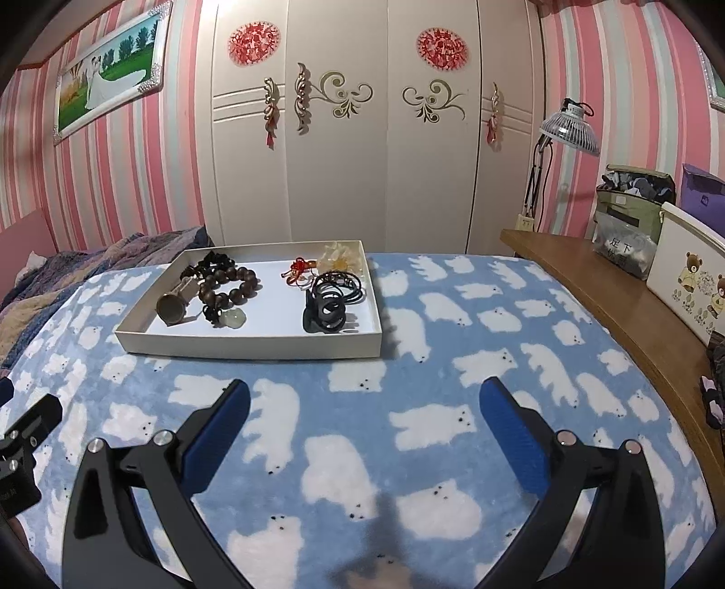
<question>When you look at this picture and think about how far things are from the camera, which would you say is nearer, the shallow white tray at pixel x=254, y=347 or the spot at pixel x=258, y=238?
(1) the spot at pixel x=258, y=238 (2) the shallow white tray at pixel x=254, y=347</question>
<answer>(2)</answer>
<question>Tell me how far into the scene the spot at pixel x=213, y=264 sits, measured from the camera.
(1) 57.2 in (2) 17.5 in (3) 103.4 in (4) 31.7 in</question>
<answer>(2)</answer>
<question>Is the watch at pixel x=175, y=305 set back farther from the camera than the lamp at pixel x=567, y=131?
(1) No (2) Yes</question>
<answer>(1)</answer>
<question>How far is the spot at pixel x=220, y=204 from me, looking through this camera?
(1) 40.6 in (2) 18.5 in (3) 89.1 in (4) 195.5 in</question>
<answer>(1)</answer>
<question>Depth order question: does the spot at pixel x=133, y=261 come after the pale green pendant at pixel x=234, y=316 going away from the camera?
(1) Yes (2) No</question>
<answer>(1)</answer>
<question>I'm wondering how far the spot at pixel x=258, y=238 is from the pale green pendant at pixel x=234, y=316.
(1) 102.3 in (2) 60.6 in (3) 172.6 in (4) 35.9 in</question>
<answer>(4)</answer>
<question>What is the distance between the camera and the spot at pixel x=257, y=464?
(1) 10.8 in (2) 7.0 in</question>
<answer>(2)</answer>
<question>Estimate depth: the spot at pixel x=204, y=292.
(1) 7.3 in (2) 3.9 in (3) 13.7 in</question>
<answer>(3)</answer>
